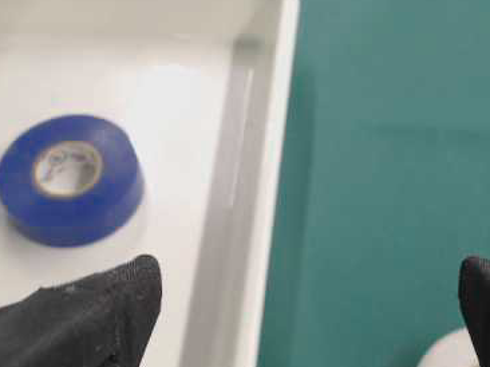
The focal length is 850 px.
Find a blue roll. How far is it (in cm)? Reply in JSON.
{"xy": [68, 177], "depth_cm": 46.8}
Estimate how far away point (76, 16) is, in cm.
53.4
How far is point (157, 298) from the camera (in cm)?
16.3
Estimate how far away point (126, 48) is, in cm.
53.3
